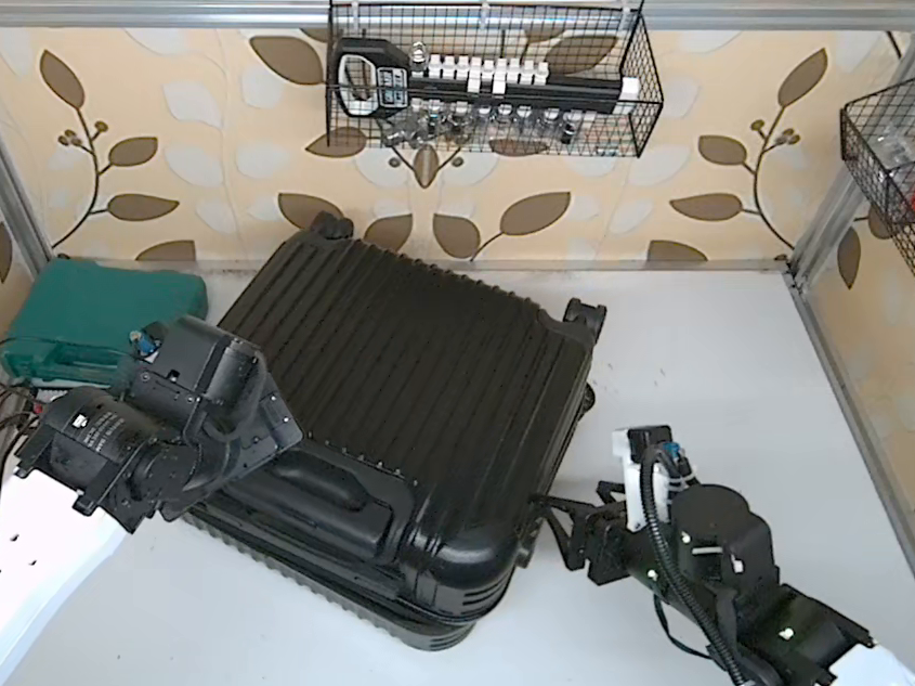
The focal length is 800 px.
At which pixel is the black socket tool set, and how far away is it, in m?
(412, 99), 0.886 m
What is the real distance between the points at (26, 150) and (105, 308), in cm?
24.7
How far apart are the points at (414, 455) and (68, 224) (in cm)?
73.6
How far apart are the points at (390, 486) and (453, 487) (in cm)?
6.0
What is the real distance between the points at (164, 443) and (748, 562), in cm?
43.3
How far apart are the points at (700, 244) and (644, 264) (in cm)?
8.7
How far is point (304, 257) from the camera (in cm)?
95.1
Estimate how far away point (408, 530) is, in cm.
73.2
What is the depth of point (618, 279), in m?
1.222
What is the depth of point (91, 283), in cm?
117.6
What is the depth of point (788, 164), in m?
1.122
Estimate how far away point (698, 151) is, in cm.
111.5
